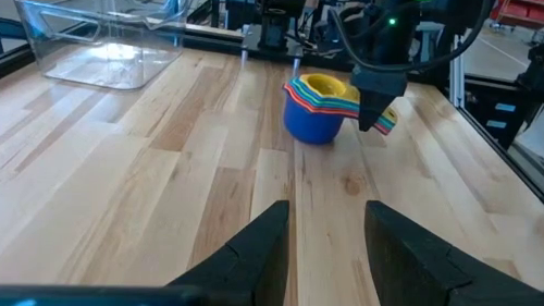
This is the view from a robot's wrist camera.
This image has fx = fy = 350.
The z-distance from the camera to the measuring cups at x=319, y=111 is 16.8 in.
Comparing the spot at pixel x=418, y=235 and the basket at x=103, y=27, the smaller distance from the camera belongs to the spot at pixel x=418, y=235.
The camera is separated from the spot at pixel x=74, y=158 by 15.2 in.
Of the spot at pixel x=354, y=99 and the spot at pixel x=215, y=258, the one with the larger depth is the spot at pixel x=354, y=99.
The z-distance from the camera to the spot at pixel x=231, y=108 is 21.0 in.
